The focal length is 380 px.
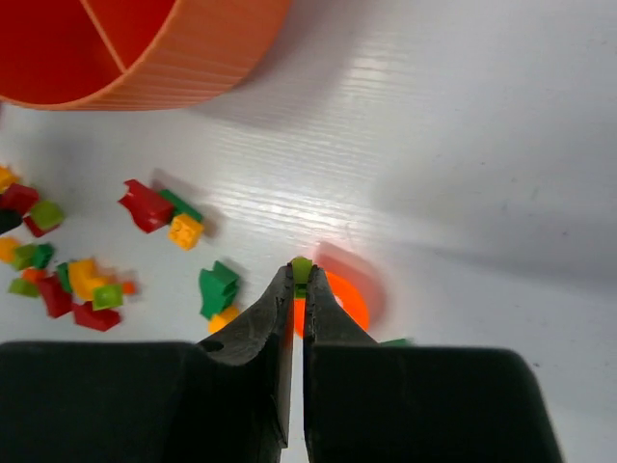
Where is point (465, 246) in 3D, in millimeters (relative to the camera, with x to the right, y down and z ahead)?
(74, 8, 188)

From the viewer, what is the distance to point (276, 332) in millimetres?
83

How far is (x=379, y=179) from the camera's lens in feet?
0.639

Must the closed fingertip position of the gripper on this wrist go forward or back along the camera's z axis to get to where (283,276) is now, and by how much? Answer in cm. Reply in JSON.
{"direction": "back", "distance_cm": 1.8}

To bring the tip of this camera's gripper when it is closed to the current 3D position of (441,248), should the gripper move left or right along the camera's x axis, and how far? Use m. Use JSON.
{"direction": "right", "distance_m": 0.069}

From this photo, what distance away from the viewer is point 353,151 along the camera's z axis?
196 millimetres

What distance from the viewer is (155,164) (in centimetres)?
24.3

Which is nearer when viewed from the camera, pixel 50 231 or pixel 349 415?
pixel 349 415

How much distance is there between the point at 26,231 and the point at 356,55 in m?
0.302

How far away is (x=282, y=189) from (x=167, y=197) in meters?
0.079

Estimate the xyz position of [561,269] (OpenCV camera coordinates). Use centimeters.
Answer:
(11.5, 1.9, 17.6)

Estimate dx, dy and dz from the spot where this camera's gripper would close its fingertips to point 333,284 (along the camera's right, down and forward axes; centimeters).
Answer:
(1.4, 1.1, 5.4)

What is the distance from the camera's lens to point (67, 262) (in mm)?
301

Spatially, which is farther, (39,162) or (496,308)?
(39,162)

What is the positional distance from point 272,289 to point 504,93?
13.3 cm

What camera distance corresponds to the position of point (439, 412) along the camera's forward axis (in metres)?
0.030

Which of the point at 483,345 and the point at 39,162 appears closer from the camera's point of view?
the point at 483,345

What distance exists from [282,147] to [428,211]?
85 millimetres

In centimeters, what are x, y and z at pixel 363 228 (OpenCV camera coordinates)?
(2.6, -0.1, 20.5)

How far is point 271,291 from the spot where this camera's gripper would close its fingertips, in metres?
0.036

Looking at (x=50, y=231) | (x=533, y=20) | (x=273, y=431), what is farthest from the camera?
(x=50, y=231)

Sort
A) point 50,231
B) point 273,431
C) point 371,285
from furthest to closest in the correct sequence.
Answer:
1. point 50,231
2. point 371,285
3. point 273,431

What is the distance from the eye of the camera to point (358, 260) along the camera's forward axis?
0.212 m

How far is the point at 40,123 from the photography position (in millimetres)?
270

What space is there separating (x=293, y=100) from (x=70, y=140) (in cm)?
17.4

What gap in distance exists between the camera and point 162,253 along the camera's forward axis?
0.861ft

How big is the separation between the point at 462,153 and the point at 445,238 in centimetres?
4.3
